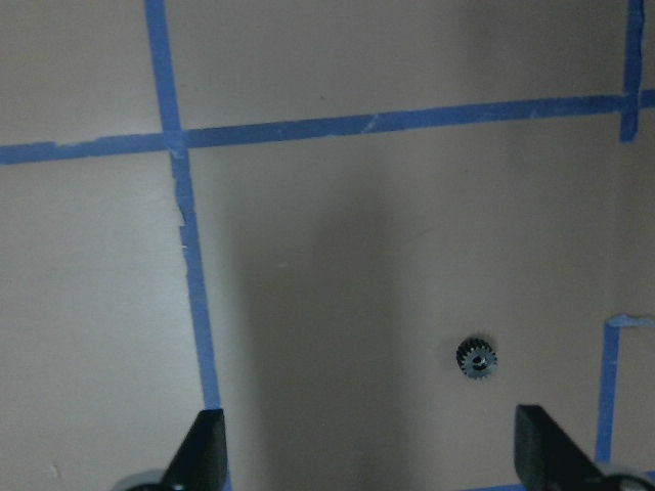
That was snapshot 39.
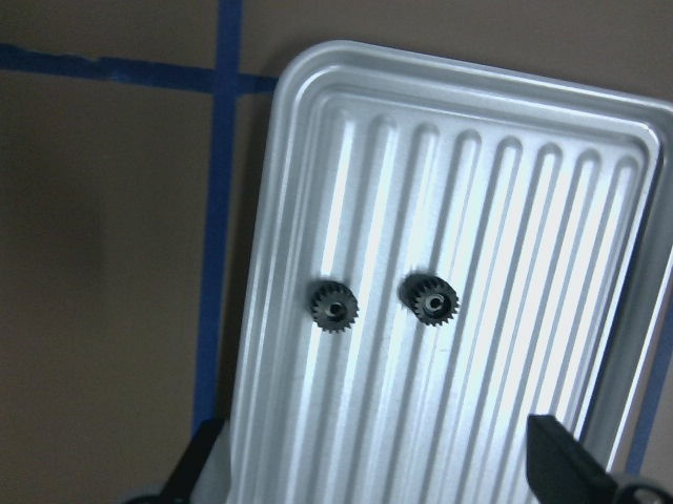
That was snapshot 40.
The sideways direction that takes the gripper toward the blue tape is right.
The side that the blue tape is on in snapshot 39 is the right.
